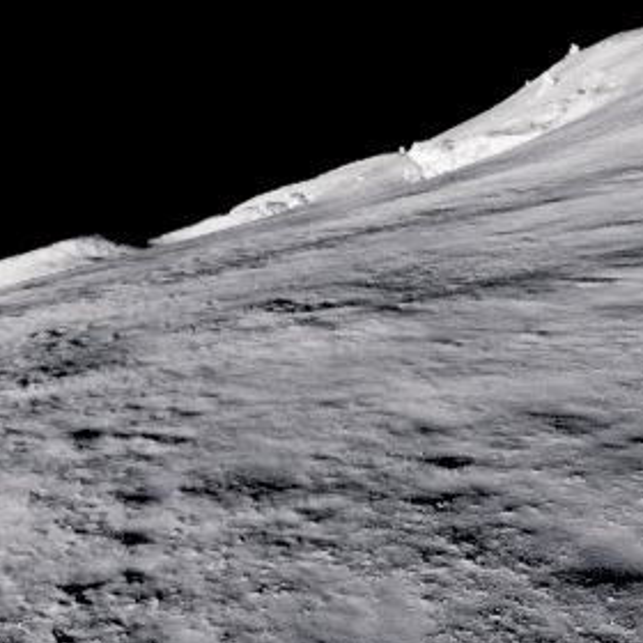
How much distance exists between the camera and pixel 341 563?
8.14 m

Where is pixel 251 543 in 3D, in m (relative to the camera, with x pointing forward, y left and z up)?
(8.78, 0.89, -2.50)

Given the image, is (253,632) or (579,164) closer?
(253,632)

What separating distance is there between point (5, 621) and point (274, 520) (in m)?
3.24

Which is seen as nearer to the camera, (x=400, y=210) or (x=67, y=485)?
(x=67, y=485)

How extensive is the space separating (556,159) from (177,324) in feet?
106

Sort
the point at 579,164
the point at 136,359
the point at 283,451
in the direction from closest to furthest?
the point at 283,451 < the point at 136,359 < the point at 579,164

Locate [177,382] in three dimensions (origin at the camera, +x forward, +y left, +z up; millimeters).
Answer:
(16256, 3272, -1327)

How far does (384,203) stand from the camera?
52584mm

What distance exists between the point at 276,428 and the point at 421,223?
24403mm

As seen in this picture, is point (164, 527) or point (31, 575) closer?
point (31, 575)

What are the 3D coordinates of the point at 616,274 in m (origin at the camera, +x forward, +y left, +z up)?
(18.91, -6.67, 1.23)

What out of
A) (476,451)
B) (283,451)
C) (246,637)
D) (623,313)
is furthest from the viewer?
(623,313)

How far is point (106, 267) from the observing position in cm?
6370

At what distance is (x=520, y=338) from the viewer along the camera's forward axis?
15101mm

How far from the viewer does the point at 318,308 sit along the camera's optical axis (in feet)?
70.1

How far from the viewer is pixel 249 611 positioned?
7.48 meters

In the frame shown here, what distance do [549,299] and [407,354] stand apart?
4.26 metres

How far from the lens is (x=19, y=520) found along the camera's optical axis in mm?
10405

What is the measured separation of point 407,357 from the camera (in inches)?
595

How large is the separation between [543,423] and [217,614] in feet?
18.0

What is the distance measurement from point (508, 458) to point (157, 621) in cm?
484

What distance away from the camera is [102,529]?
970 cm
